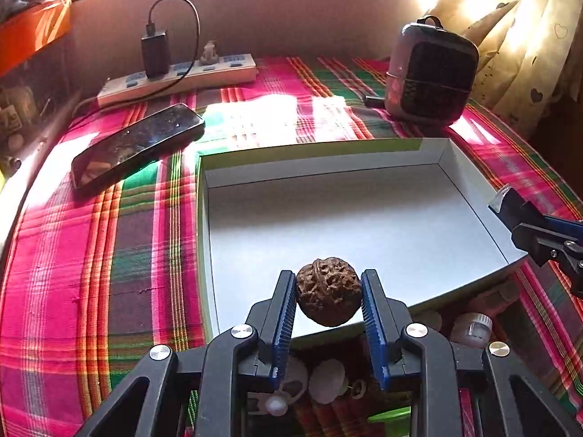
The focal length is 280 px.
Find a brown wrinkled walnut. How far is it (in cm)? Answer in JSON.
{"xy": [328, 284], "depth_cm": 10.9}
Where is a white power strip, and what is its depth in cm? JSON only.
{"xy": [233, 70], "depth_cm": 35.0}
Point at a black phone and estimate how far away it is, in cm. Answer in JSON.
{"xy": [171, 129], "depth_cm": 25.4}
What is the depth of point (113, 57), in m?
0.36
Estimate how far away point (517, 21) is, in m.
0.50
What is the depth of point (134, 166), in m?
0.22
